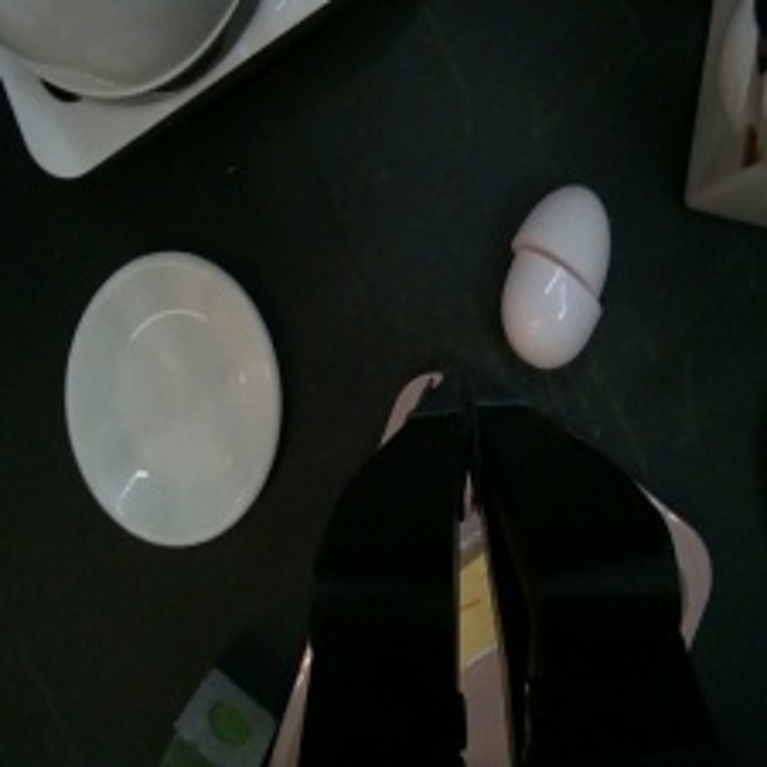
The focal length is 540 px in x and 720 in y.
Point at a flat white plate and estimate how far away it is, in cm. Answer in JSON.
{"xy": [172, 400], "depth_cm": 25.1}
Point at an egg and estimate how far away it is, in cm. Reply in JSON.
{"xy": [557, 271], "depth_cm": 21.5}
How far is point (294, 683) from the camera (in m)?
0.253
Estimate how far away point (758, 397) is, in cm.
24.3
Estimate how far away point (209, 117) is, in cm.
25.3
